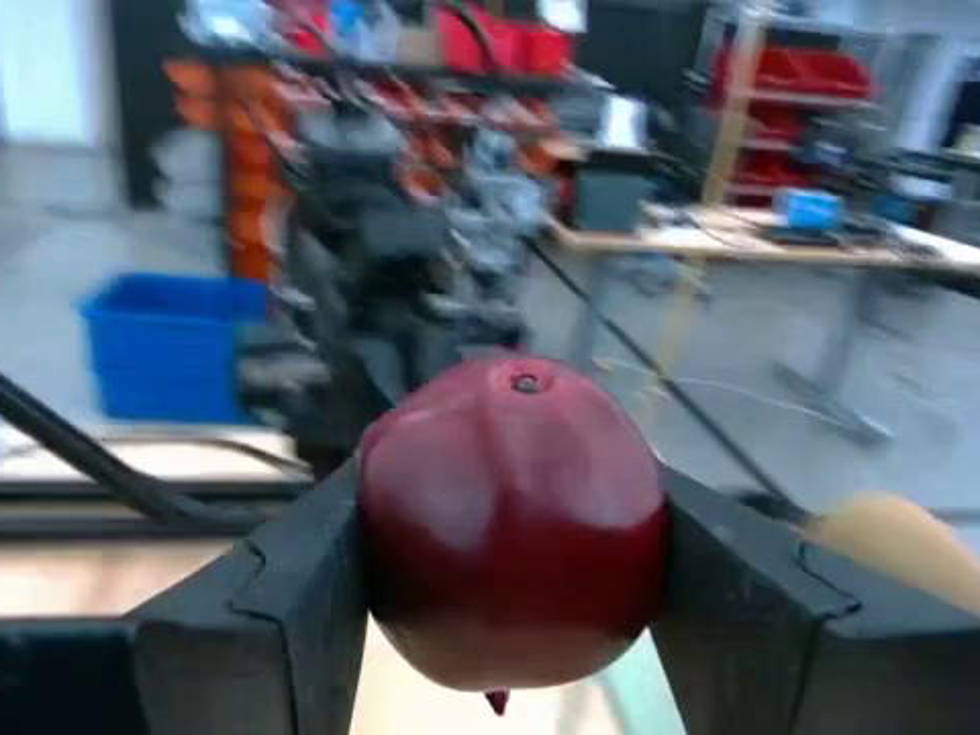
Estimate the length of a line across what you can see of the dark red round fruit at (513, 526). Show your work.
Real size ≈ 4.7 cm
Opposite edges: (493, 356), (532, 686)
Apparent size = sqrt((532 - 493)^2 + (686 - 356)^2) = 332 px
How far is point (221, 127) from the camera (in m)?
2.651
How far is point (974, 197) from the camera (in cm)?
453.9
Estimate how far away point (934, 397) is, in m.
2.989
